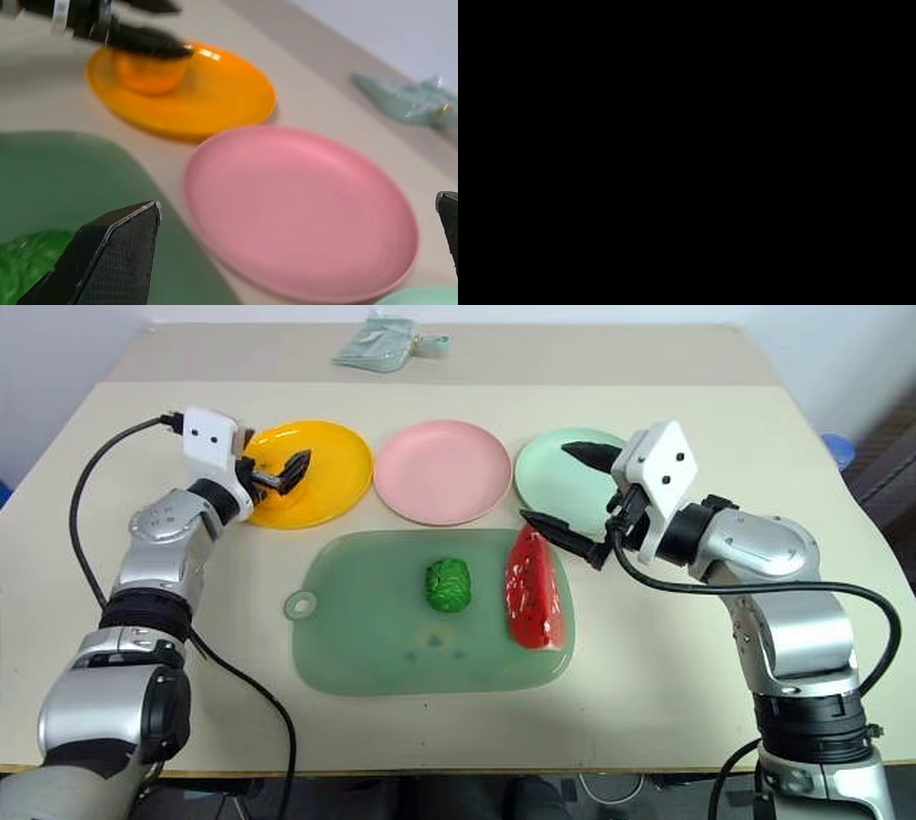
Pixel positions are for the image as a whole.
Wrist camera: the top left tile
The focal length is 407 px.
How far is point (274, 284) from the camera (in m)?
0.27
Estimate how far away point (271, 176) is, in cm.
36.6
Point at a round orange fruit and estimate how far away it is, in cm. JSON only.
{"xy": [150, 71], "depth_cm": 39.5}
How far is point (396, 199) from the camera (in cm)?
35.6
